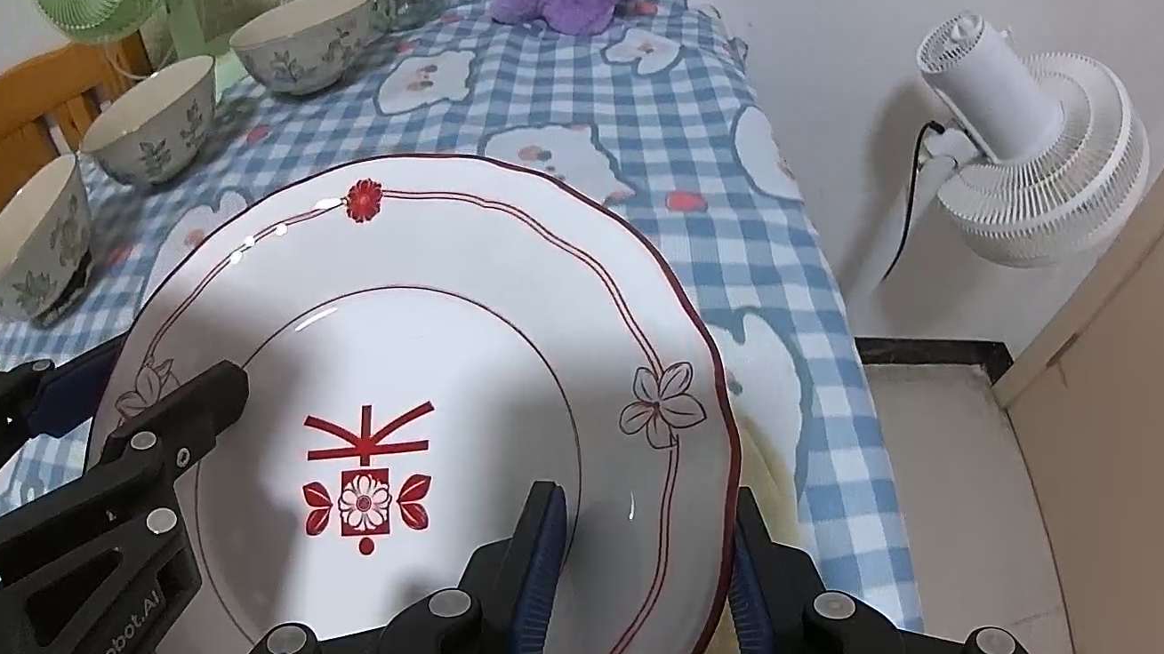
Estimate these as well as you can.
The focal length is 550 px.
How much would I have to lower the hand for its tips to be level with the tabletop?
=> 2.3 inches.
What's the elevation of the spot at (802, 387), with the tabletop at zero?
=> 0.0 inches.
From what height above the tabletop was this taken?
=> 7.3 inches.
